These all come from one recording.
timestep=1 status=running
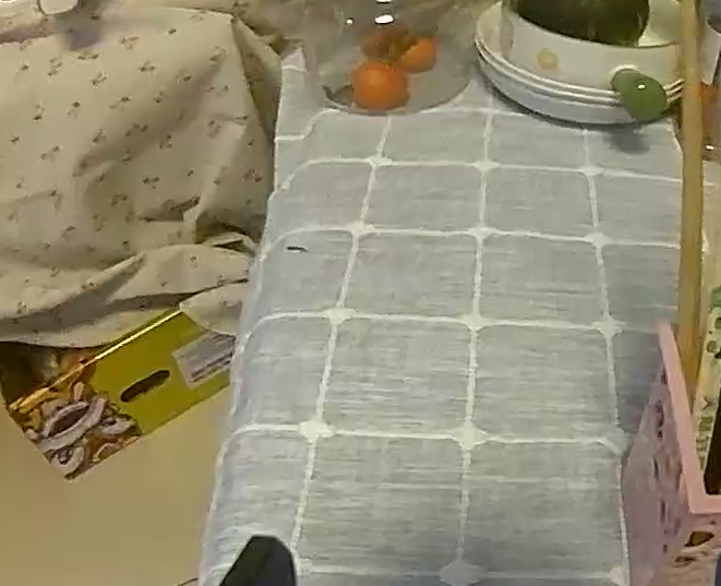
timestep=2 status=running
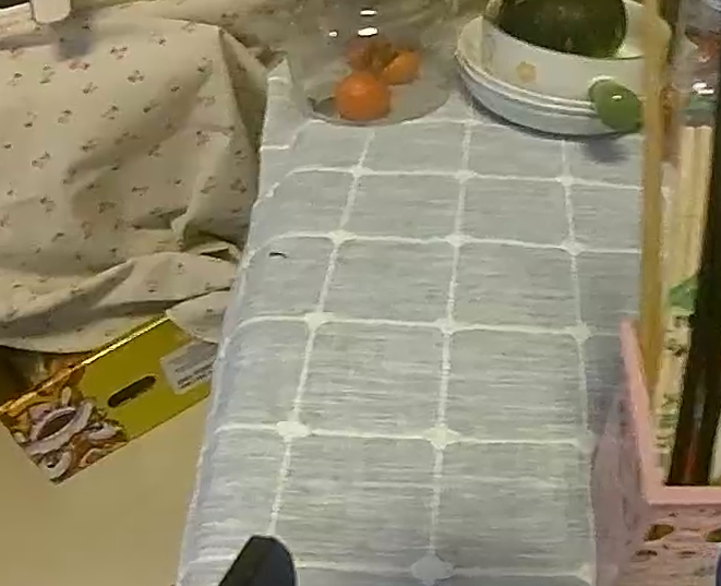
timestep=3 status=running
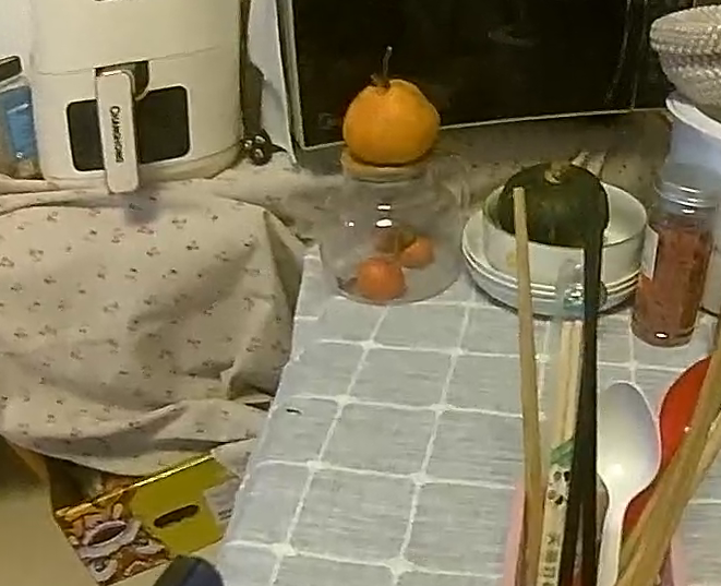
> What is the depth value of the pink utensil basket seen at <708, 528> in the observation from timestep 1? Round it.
about 18 cm
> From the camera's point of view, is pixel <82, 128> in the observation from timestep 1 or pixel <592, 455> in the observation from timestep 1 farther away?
pixel <82, 128> in the observation from timestep 1
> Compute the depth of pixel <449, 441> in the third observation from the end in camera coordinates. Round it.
about 30 cm
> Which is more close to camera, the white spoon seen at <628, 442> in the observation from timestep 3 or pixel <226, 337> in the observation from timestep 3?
the white spoon seen at <628, 442> in the observation from timestep 3
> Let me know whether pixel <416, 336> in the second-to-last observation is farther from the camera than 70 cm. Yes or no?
no
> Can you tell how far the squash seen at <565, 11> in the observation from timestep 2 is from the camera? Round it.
about 45 cm
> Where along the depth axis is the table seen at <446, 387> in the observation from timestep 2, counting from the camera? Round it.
about 33 cm
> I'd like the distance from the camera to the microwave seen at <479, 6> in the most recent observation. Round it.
about 61 cm
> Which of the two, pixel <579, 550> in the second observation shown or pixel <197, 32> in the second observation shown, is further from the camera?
pixel <197, 32> in the second observation shown
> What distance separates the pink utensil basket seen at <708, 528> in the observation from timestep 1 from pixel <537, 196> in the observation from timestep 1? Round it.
about 27 cm
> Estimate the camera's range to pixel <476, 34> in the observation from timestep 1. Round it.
about 49 cm
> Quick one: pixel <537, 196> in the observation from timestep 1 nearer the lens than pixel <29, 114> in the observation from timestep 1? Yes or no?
yes
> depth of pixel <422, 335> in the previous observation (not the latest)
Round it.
about 36 cm
